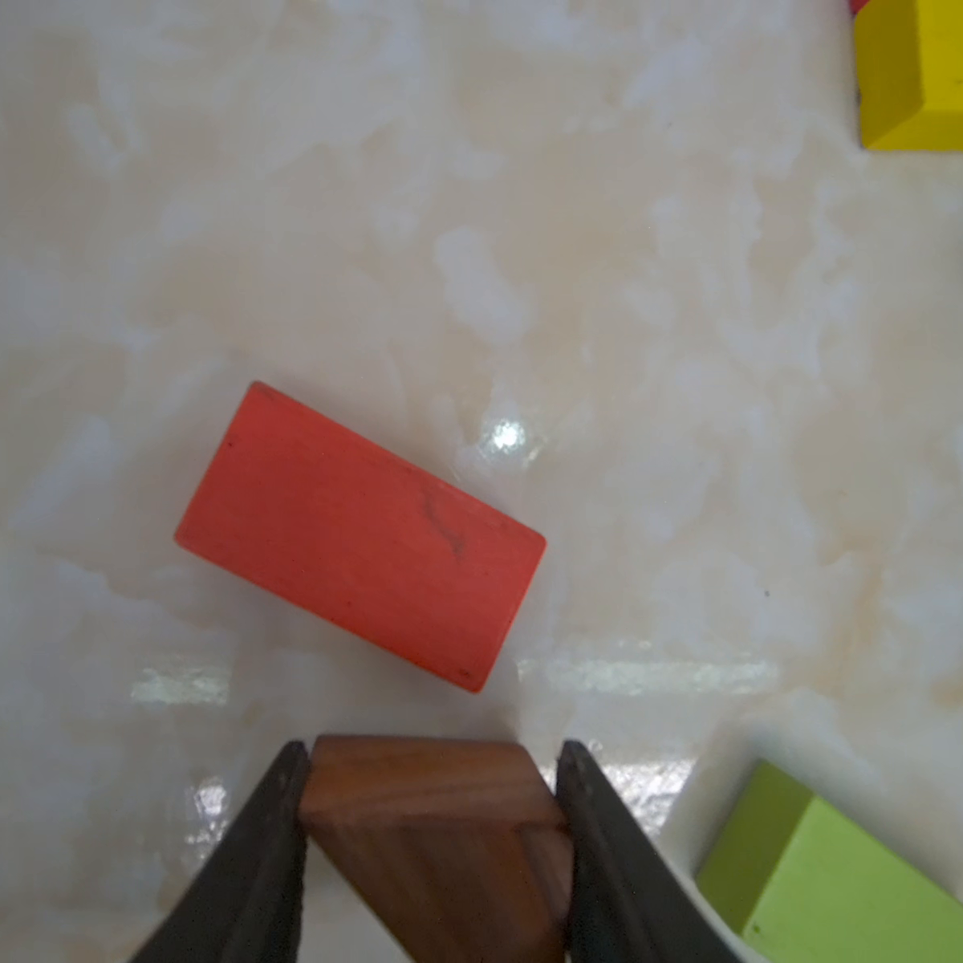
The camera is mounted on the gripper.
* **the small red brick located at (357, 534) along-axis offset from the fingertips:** 0.7in
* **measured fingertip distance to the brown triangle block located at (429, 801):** 0.7in
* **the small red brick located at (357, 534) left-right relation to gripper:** left
